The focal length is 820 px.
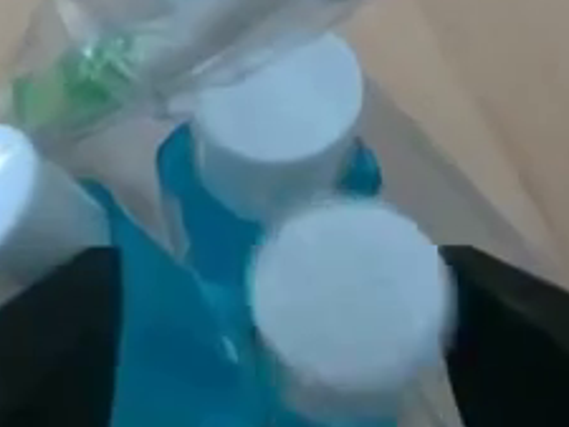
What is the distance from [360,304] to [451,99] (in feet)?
0.429

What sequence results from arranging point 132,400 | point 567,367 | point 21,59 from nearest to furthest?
point 567,367
point 132,400
point 21,59

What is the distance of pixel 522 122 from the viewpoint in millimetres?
206

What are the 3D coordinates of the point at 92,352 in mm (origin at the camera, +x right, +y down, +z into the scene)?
(-21, 15, 87)

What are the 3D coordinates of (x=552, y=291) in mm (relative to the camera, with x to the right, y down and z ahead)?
(29, 8, 94)

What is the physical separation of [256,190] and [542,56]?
0.439ft

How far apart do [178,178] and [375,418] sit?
0.138 feet

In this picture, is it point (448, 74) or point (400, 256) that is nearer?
point (400, 256)

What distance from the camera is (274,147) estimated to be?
0.325 feet

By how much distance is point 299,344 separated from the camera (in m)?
0.085

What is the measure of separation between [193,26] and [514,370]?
0.053 meters

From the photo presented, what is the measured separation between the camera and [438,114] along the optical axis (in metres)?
0.206

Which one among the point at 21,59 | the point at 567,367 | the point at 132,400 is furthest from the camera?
the point at 21,59

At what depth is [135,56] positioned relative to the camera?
4.09 inches

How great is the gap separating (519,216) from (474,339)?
105 mm

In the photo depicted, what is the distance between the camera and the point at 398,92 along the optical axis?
8.20 inches

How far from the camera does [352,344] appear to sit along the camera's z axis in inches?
3.36

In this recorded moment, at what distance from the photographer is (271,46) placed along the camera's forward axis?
10.1 centimetres

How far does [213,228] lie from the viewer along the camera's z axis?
0.114 metres

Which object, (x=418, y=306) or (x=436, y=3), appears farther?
(x=436, y=3)

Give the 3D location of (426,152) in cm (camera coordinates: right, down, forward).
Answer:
(3.4, -1.5, 20.2)

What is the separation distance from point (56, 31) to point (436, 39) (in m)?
0.100

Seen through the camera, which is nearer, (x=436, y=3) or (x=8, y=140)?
(x=8, y=140)
